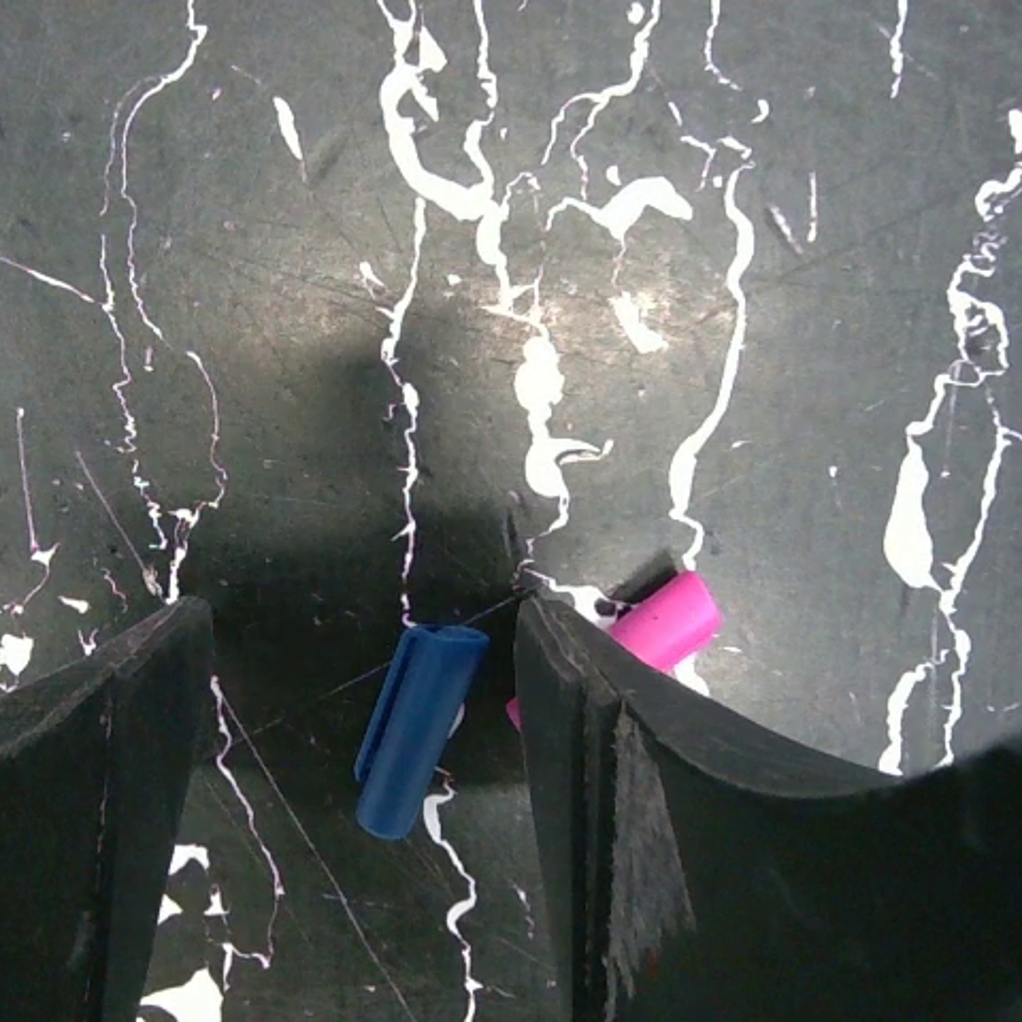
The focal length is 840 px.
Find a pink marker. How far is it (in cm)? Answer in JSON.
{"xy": [678, 618], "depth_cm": 14.6}
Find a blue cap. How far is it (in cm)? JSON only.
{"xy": [437, 658], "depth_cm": 14.8}
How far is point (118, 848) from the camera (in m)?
0.094
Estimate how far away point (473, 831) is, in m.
0.164
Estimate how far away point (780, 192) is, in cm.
14.4
